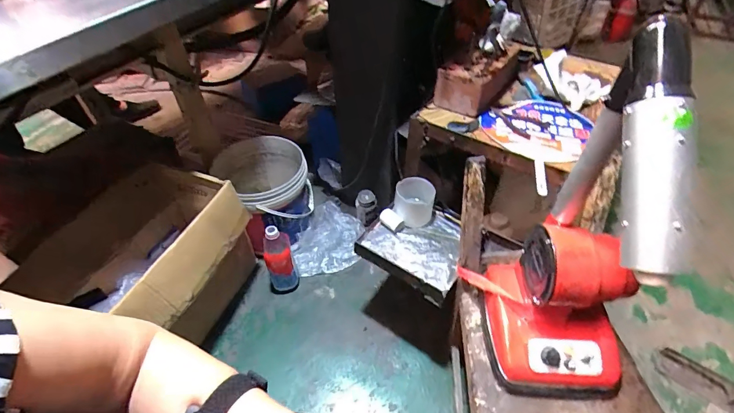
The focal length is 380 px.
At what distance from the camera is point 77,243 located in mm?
829

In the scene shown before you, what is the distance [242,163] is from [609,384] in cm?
99.1

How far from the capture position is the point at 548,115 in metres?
0.78

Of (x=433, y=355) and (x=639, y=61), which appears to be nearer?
(x=639, y=61)

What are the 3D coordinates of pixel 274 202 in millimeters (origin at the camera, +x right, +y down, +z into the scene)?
(-228, -9, 929)

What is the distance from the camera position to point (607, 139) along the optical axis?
18.26 inches

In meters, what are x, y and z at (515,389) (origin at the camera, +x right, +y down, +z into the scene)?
(0.230, 0.283, 0.581)

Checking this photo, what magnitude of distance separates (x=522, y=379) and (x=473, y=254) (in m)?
0.21

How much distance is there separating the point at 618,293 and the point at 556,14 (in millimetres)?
1672

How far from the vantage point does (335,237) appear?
1.11 m

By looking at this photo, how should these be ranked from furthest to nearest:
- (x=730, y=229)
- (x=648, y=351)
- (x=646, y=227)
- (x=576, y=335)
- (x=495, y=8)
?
1. (x=730, y=229)
2. (x=648, y=351)
3. (x=495, y=8)
4. (x=576, y=335)
5. (x=646, y=227)

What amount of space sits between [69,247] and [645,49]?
1.06 meters

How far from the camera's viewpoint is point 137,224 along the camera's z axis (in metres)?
0.85

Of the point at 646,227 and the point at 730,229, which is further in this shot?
the point at 730,229

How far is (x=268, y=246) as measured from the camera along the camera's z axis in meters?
0.91

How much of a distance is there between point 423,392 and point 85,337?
2.423 feet

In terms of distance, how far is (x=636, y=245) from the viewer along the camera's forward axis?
1.177 feet

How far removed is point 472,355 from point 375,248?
284 mm

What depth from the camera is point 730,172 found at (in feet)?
4.32

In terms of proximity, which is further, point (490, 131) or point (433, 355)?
point (433, 355)

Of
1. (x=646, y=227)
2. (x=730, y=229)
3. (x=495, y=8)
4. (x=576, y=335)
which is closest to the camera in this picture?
(x=646, y=227)

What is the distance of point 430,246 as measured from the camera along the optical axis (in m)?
0.81

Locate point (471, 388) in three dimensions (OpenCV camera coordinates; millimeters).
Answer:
(169, 294, 606)
